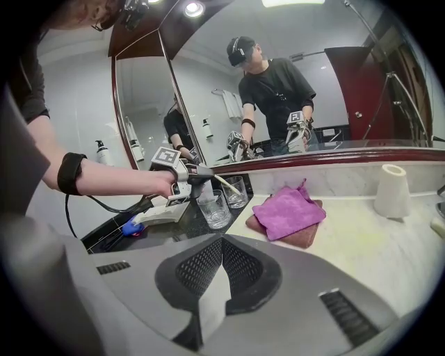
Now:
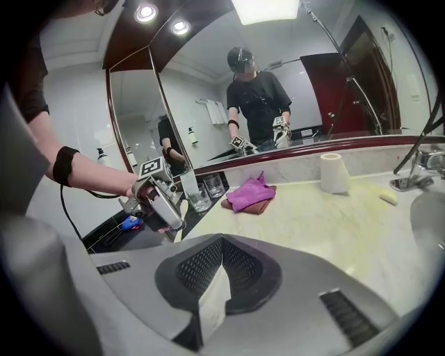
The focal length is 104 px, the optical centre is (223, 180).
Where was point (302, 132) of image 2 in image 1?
[324, 132]
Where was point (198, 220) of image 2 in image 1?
hidden
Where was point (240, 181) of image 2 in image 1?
[269, 187]
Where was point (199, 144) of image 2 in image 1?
[214, 138]
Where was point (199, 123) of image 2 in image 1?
[215, 115]
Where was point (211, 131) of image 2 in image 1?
[228, 125]
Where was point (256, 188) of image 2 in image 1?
[297, 204]
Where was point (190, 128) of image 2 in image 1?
[204, 120]
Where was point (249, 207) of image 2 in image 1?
[293, 236]
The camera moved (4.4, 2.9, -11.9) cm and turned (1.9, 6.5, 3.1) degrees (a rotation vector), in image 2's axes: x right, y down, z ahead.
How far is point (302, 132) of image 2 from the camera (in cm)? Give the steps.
In image 1: (324, 132)
Lens distortion: too large to triangulate
Depth by eye ~ 176.1 cm
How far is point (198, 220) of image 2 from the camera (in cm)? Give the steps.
In image 1: hidden, so can't triangulate
Depth by eye ~ 35.2 cm
